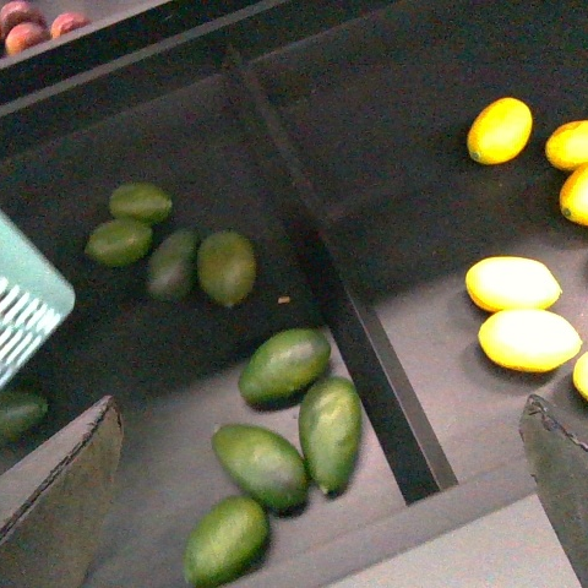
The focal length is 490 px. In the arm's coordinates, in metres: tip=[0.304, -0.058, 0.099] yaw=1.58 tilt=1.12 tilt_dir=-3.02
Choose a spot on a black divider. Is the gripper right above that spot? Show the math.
Black divider: at (355, 344)
Where the gripper would land: (366, 556)
Offset right in the picture ≈ 0.005 m, ignoring height (the point only appears left of the landing spot because of the viewpoint)
Offset up in the picture ≈ 0.195 m
Picture right, in the arm's axes = (cos(yaw), sin(yaw)) = (cos(1.58), sin(1.58)) = (-0.009, 1.000)
Picture up, in the arm's axes = (-sin(yaw), cos(yaw)) = (-1.000, -0.009)
Move = offset right × picture right + offset up × picture up = 0.005 × (-0.009, 1.000) + 0.195 × (-1.000, -0.009) = (-0.195, 0.003) m
New position = tip + move = (0.304, -0.058) + (-0.195, 0.003) = (0.109, -0.055) m
Distance to move = √((-0.195)² + 0.003²) = 0.195 m
Lined up (within 0.02 m)? 0.195 ≥ 0.02, so no
